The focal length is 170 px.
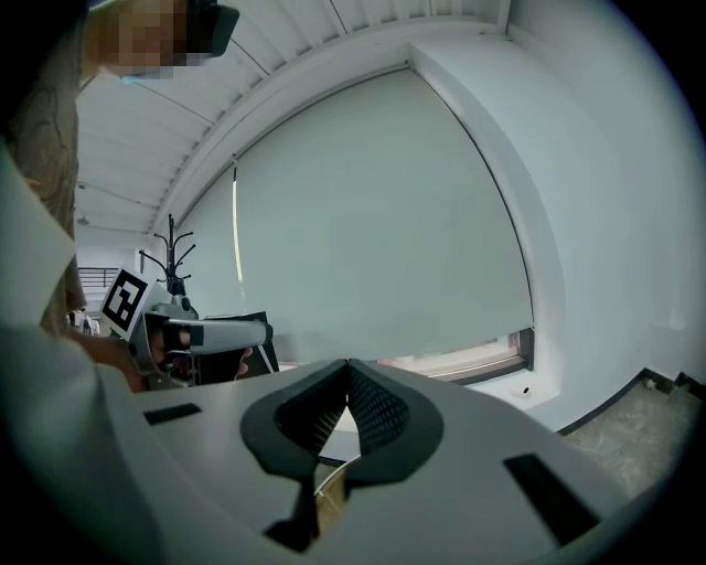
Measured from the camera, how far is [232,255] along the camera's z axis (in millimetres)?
1203

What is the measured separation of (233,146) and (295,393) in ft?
6.771

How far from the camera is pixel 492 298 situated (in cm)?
61.8

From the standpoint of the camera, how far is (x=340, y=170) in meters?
0.860

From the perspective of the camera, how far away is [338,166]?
2.831 feet

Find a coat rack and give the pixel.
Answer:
(171, 248)

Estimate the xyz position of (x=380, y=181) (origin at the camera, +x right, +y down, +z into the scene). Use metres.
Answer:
(0.143, -0.517, 0.785)

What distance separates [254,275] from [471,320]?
1342 mm

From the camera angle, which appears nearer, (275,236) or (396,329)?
(396,329)

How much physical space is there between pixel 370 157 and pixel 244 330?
1.007 meters

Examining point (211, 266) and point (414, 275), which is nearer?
point (414, 275)

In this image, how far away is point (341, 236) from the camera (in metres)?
0.861

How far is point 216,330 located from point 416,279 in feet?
2.443

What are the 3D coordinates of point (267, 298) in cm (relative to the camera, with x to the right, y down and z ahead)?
(-57.4, 11.8, 105.6)

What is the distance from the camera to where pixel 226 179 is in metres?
1.284

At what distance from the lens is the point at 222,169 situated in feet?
4.288

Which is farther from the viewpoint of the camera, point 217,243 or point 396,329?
point 217,243

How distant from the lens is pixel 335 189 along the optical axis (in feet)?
2.854
